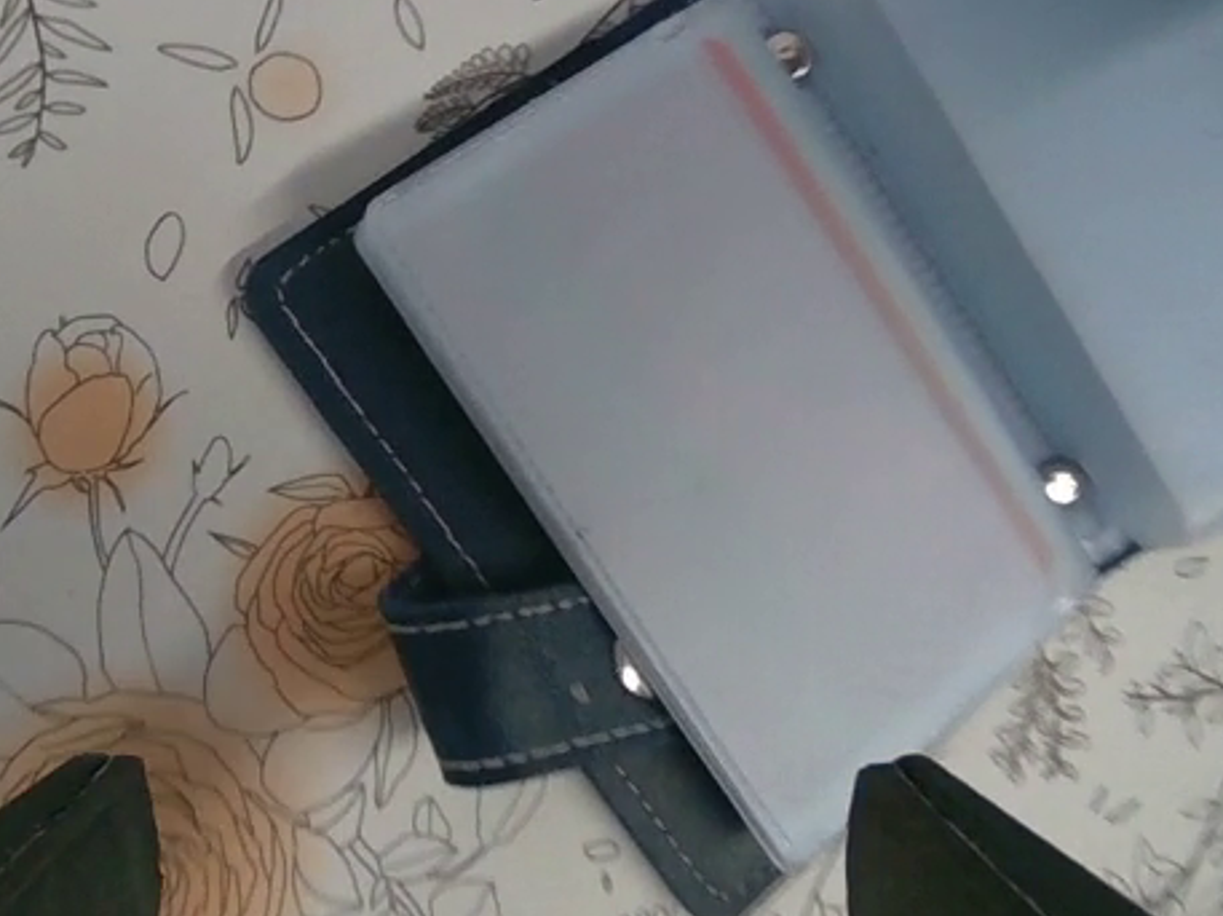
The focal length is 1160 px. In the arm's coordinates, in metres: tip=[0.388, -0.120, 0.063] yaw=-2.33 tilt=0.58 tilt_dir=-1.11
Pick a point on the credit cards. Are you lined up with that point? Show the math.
Credit cards: at (863, 287)
Spot straight below the gripper: (435, 737)
Offset right in the picture ≈ 0.057 m
Offset up in the picture ≈ 0.054 m
Picture right, in the arm's axes = (cos(yaw), sin(yaw)) = (cos(-2.33), sin(-2.33)) = (-0.688, -0.725)
Picture up, in the arm's axes = (-sin(yaw), cos(yaw)) = (0.725, -0.688)
Move = offset right × picture right + offset up × picture up = 0.057 × (-0.688, -0.725) + 0.054 × (0.725, -0.688) = (0.000, -0.078) m
New position = tip + move = (0.388, -0.120) + (0.000, -0.078) = (0.388, -0.198) m
Length of the move = √(0.000² + (-0.078)²) = 0.078 m
Lined up (within 0.02 m)? 0.078 ≥ 0.02, so no
